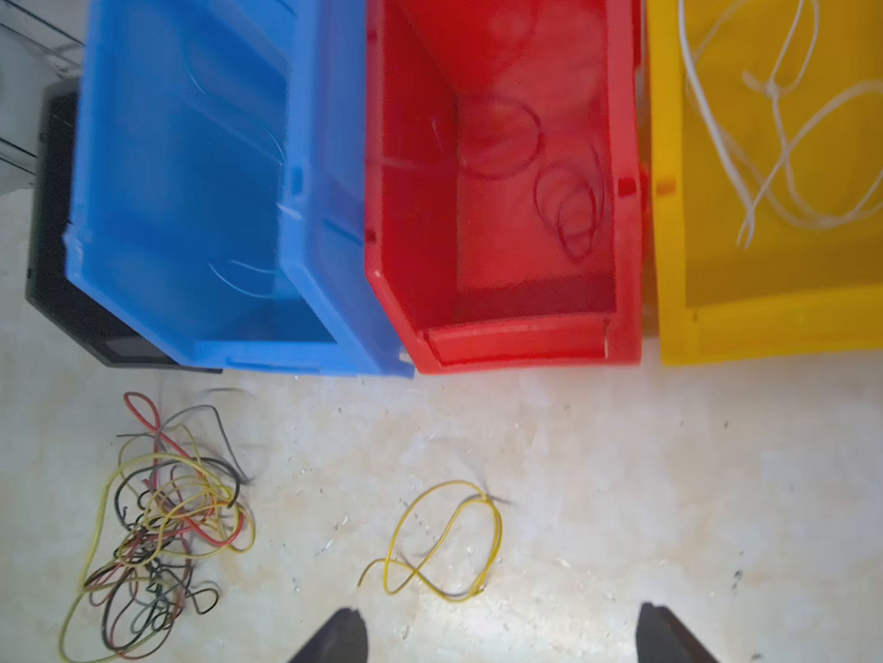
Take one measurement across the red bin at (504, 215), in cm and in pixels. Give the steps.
True size: about 11.8 cm
Edges: (366, 185), (639, 185)
Size in the image = 639 - 366 = 273 px
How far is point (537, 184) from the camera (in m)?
0.24
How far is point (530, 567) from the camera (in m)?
0.24
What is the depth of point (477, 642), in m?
0.24
